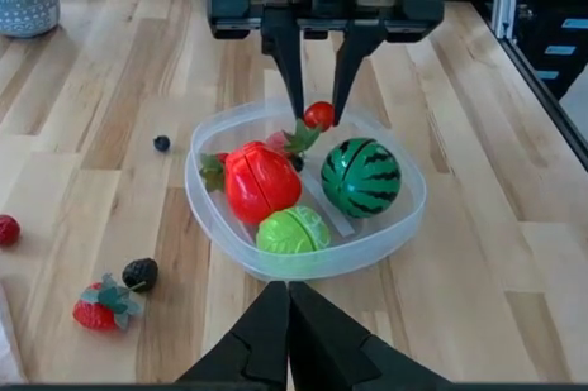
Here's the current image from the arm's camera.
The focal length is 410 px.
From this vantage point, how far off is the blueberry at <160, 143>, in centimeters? 39 centimeters
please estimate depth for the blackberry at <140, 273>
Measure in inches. 12 inches
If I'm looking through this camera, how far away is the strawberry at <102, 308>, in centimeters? 27 centimeters
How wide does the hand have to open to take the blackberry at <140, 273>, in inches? 1 inch
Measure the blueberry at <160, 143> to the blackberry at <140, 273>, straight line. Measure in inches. 6 inches
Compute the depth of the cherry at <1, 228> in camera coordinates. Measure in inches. 12 inches
